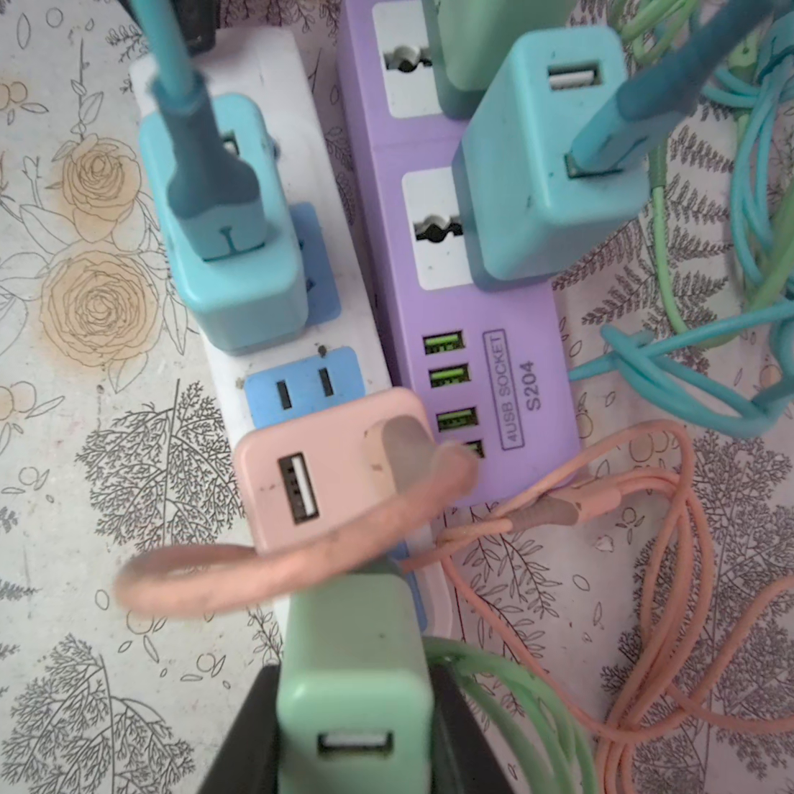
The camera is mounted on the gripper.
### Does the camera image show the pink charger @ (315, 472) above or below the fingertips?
Above

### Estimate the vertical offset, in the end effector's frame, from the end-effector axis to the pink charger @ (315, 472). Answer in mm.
Up: 26mm

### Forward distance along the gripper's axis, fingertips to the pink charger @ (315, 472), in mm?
About 35mm

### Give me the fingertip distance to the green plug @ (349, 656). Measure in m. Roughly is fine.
About 0.02m

